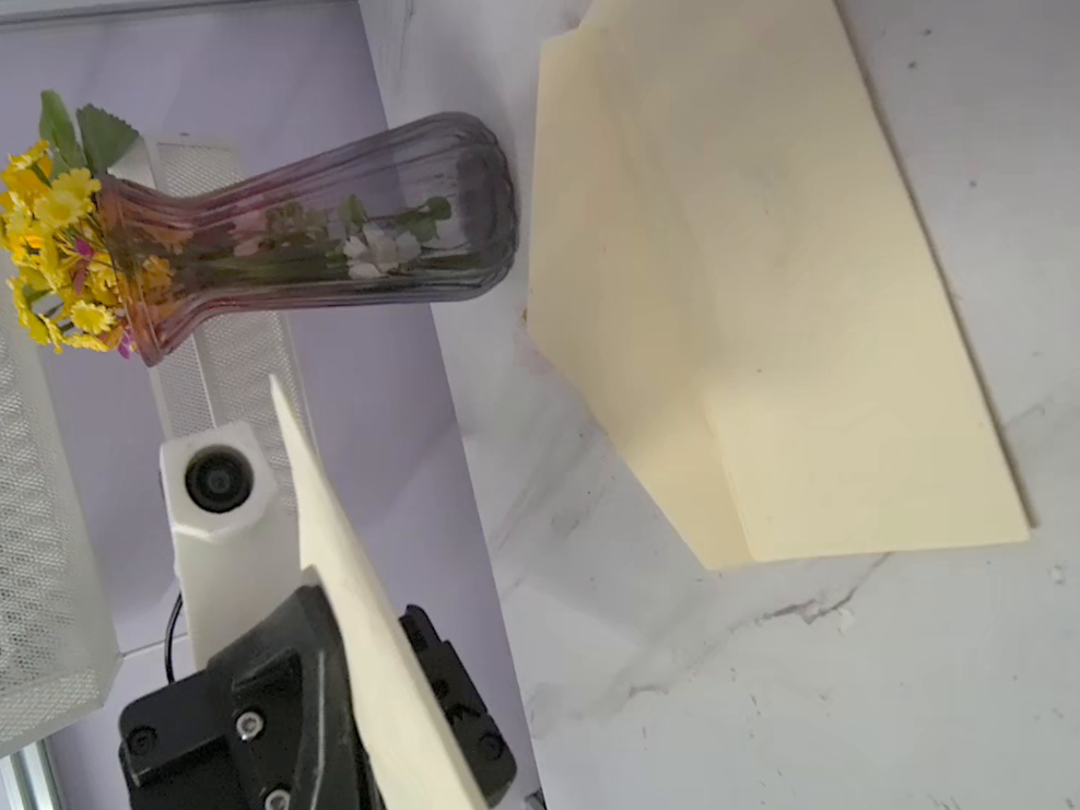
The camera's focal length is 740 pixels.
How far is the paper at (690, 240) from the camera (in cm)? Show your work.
Actual size ≈ 14.0 cm
Endpoints: (528, 303), (894, 161)
Size in the image = sqrt((894 - 528)^2 + (303 - 161)^2) = 393 px
Distance = focal length * actual size / size in the image = 740 * 14.0 / 393 = 26.4 cm
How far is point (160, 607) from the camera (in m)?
0.61
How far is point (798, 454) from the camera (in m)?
0.25
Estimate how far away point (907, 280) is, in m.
0.20
